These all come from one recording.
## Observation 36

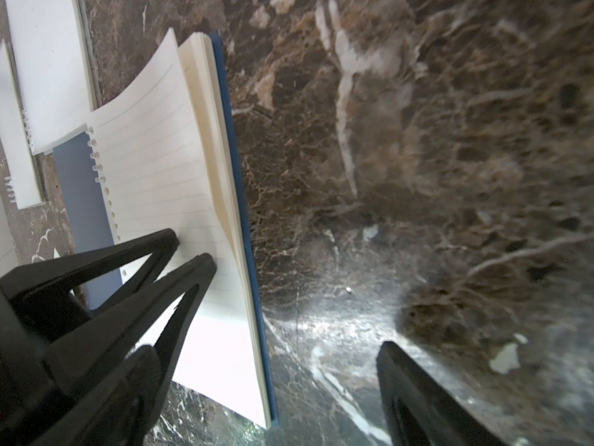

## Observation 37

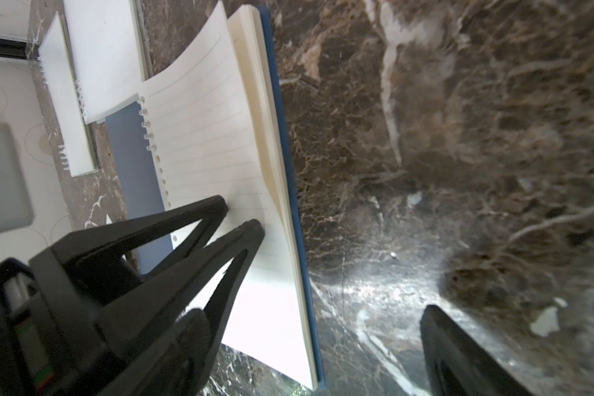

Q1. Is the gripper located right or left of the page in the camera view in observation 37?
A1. right

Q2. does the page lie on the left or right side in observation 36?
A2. left

